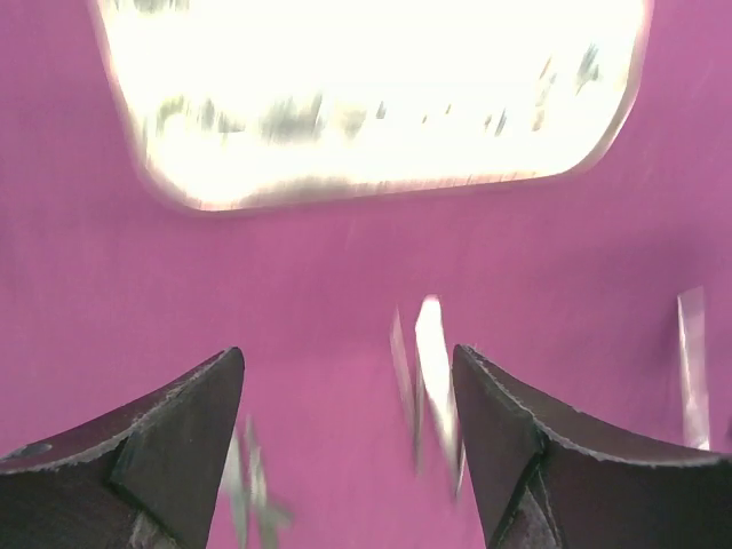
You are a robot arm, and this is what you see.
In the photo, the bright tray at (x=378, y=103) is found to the right of the gripper.
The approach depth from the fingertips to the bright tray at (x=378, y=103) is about 13.2 cm.
